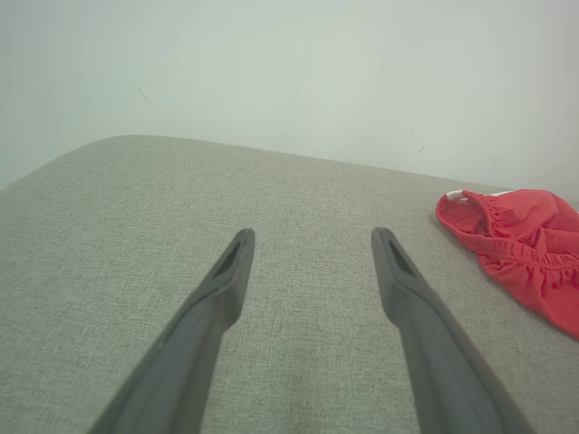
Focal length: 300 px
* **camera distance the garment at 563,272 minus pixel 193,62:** -35cm
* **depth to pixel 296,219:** 29cm
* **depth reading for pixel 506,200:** 29cm
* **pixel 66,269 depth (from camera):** 22cm
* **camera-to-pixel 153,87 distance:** 59cm
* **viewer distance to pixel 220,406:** 16cm
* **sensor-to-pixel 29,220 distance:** 27cm
